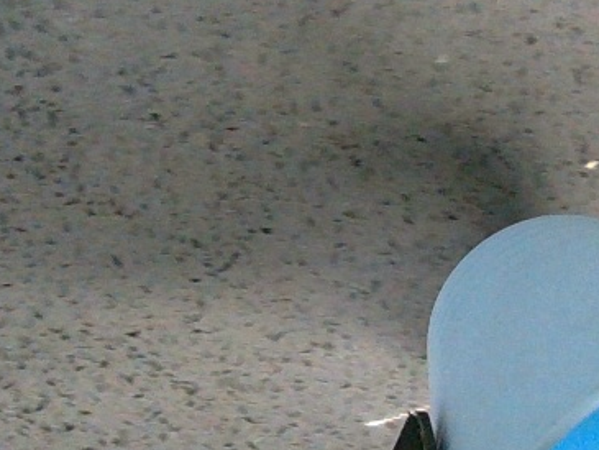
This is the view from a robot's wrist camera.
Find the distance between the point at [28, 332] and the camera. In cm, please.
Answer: It's 16 cm away.
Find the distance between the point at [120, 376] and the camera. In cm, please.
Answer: It's 17 cm away.
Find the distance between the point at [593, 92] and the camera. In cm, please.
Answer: It's 18 cm away.
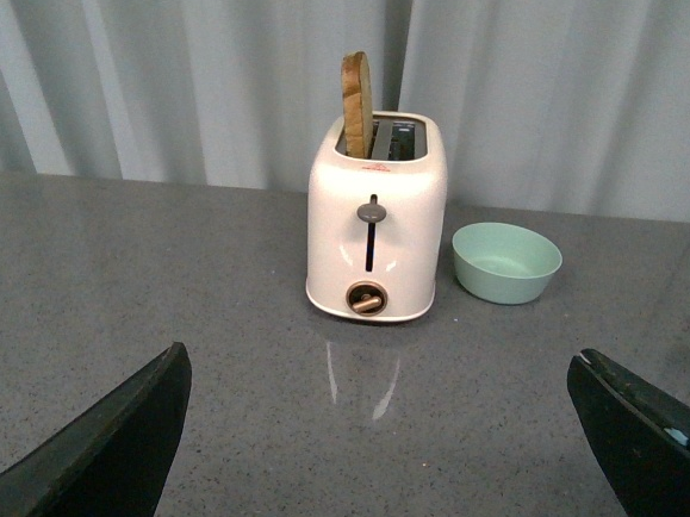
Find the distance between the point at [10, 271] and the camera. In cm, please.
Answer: It's 56 cm away.
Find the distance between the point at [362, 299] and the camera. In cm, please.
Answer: It's 45 cm away.
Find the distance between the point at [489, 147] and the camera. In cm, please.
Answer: It's 70 cm away.
